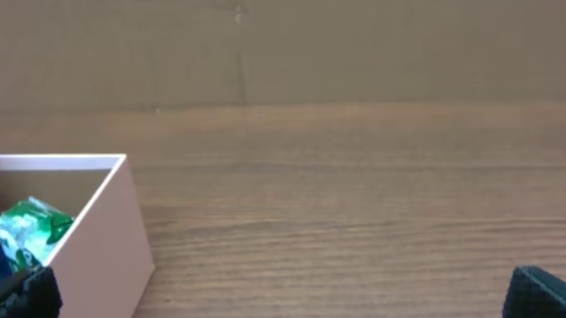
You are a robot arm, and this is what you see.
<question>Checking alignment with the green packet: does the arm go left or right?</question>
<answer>left</answer>
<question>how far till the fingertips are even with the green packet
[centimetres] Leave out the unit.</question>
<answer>15.3</answer>
